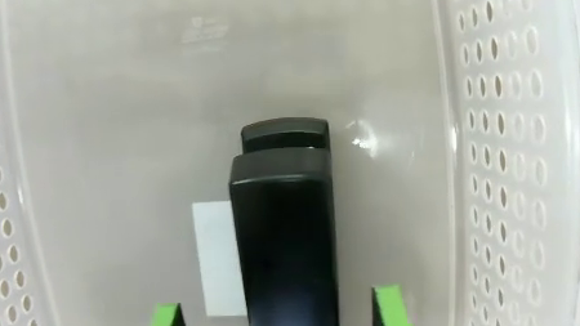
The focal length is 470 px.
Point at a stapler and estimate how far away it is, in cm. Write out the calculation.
Pixel: (282, 284)
Edge pixels: (242, 279), (336, 274)
Apparent span = sqrt((336 - 242)**2 + (279 - 274)**2) = 94 px
Actual span ~ 2.8 cm
Depth = focal length * actual span / apparent span = 470 * 2.8 / 94 = 14.0 cm
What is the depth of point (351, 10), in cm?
16.4
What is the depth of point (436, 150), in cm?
17.1
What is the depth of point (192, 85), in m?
0.177
